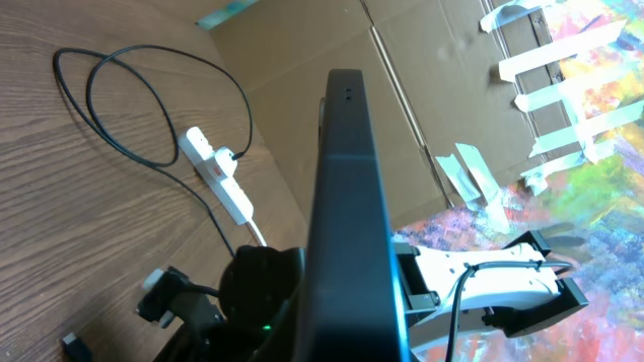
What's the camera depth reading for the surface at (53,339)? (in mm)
~276 millimetres

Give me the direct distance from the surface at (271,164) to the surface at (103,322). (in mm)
~714 millimetres

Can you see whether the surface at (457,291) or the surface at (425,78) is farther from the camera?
The surface at (425,78)

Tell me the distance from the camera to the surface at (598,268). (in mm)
~1050 millimetres

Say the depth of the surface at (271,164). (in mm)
~1008 millimetres

